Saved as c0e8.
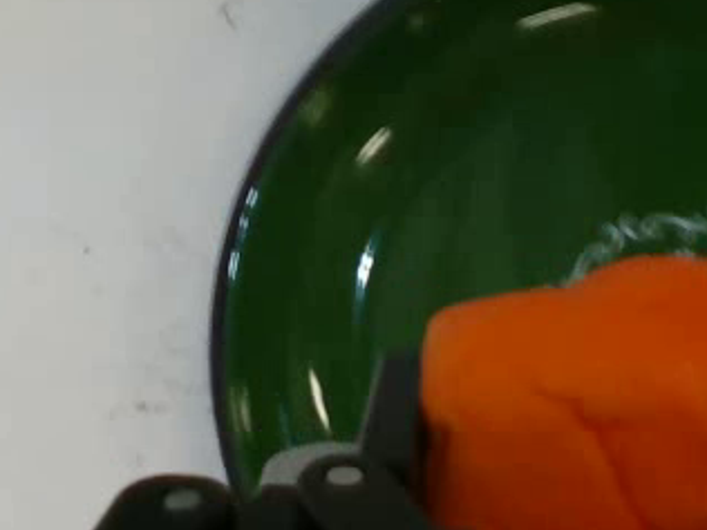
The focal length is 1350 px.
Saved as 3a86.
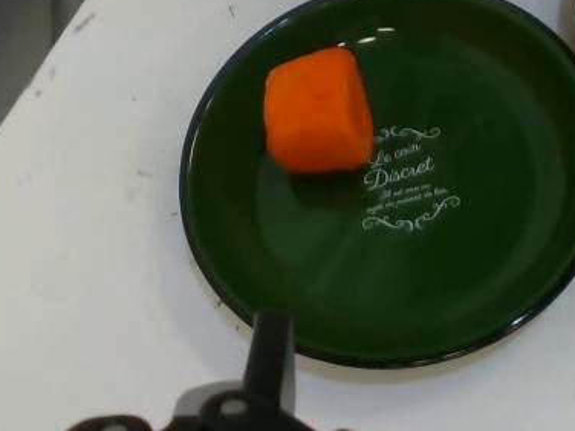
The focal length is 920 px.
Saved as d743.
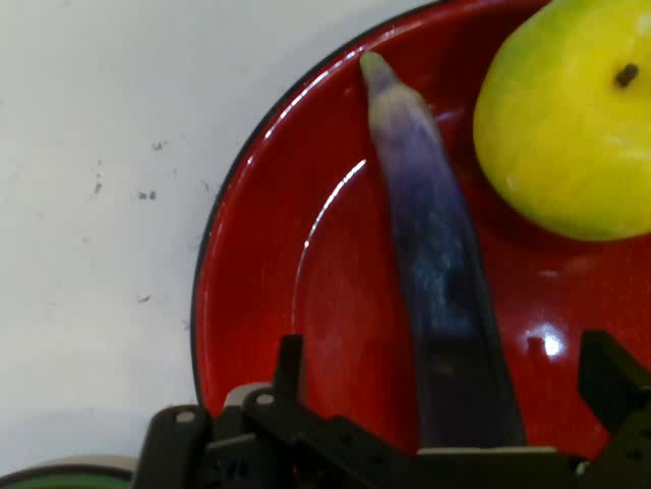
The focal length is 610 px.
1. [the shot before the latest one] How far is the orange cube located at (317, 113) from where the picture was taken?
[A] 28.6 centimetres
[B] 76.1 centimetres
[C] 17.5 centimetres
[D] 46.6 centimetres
[D] 46.6 centimetres
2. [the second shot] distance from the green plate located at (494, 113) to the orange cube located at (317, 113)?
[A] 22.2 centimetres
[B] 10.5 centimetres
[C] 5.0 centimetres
[B] 10.5 centimetres
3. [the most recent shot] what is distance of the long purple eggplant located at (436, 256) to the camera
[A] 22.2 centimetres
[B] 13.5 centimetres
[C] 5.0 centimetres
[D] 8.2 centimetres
[A] 22.2 centimetres
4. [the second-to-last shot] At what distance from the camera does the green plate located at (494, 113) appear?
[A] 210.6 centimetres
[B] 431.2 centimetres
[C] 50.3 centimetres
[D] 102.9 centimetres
[C] 50.3 centimetres
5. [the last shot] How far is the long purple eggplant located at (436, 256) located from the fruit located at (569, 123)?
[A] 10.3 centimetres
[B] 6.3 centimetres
[B] 6.3 centimetres
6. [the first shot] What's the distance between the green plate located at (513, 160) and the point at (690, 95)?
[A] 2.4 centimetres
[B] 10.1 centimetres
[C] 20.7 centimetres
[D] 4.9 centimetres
[D] 4.9 centimetres
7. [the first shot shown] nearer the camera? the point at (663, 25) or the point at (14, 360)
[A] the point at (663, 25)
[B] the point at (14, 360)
[A] the point at (663, 25)
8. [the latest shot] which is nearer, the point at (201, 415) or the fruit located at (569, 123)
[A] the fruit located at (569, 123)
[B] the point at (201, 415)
[B] the point at (201, 415)
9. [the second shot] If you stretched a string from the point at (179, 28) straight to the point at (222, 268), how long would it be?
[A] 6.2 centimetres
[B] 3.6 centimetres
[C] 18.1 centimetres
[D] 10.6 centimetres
[C] 18.1 centimetres
